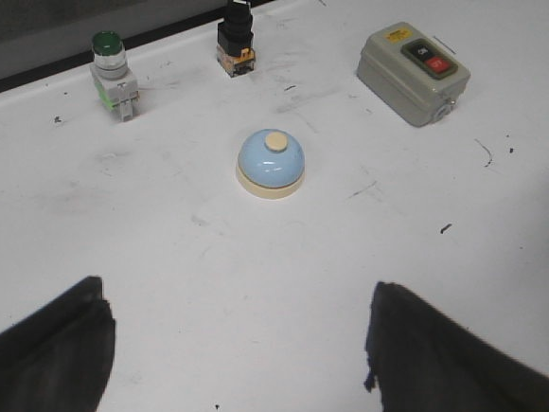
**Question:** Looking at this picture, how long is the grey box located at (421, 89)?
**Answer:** 10.9 cm.

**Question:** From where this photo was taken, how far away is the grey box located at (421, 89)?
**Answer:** 44.5 cm.

